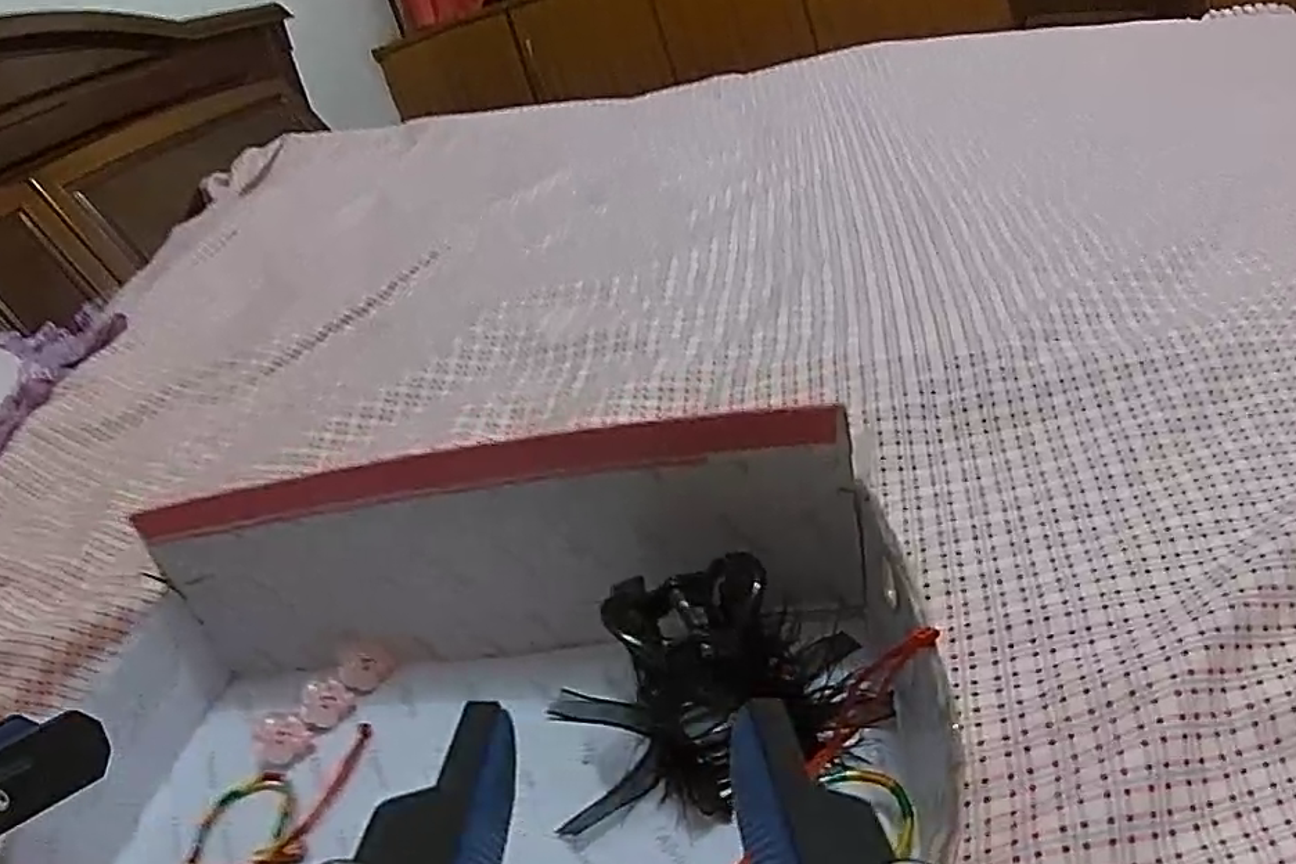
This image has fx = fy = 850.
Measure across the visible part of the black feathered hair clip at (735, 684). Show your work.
True span ≈ 8.8 cm
Opposite edges: (579, 722), (851, 657)
Span in the image = √((851 − 579)² + (722 − 657)²) = 280 px
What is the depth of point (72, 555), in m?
0.463
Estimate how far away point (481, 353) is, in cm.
51.5
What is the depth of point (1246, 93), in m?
0.575
